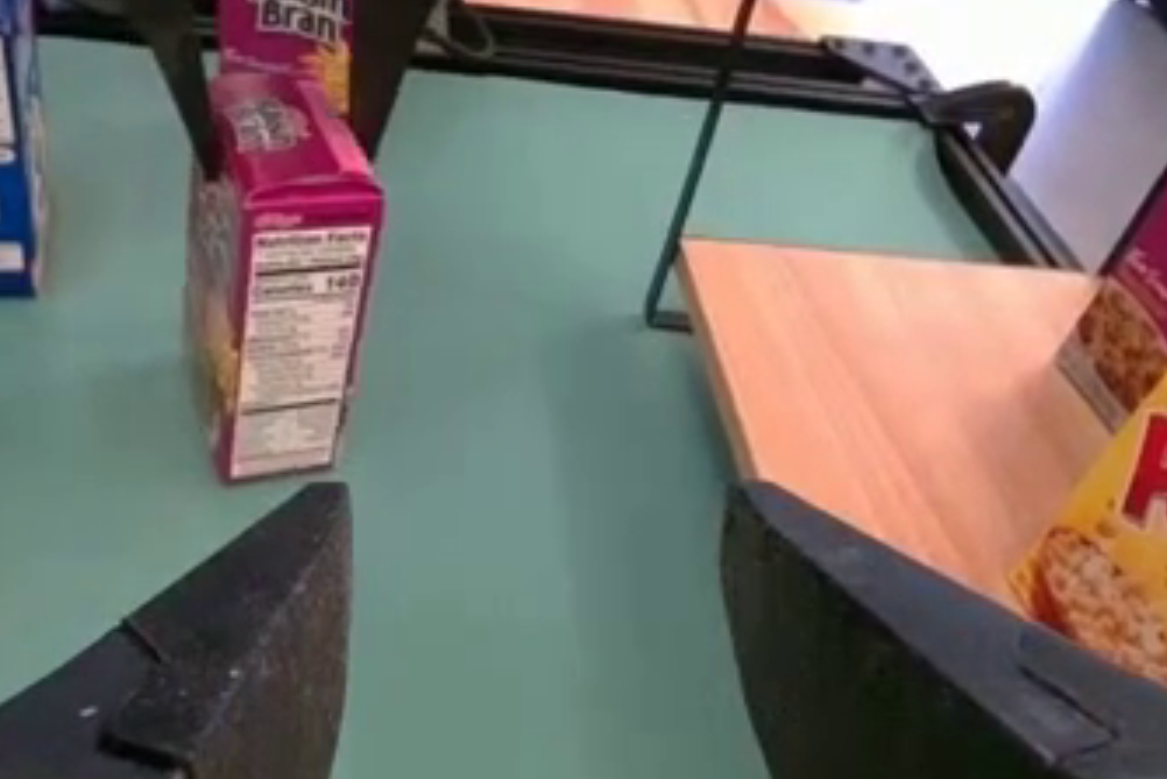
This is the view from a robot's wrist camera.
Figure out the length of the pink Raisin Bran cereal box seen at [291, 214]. 13.3 cm or so.
